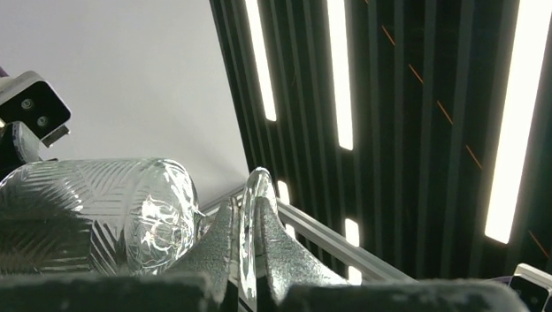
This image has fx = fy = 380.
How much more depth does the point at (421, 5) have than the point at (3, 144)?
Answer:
1.43 m
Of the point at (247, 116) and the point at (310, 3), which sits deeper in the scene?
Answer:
The point at (247, 116)
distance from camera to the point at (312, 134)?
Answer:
2.53 m
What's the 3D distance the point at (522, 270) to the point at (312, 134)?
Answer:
2.04 m
